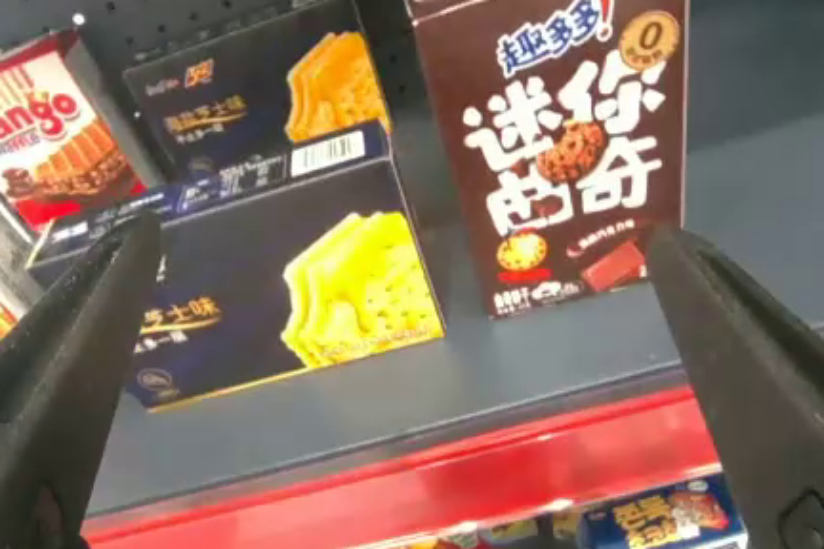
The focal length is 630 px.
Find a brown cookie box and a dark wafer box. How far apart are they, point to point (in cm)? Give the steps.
Brown cookie box: pixel (565, 136), depth ~ 23.4 cm
Dark wafer box: pixel (288, 288), depth ~ 27.1 cm
Gap across the image ~ 12.2 cm
Depth gap = 27.1 - 23.4 = 3.7 cm
Distance = sqrt(gap across the image**2 + depth gap**2) = sqrt(12.2**2 + 3.7**2) = 12.7 cm
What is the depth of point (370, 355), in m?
0.305
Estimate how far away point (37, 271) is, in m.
0.262
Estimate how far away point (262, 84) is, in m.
0.420
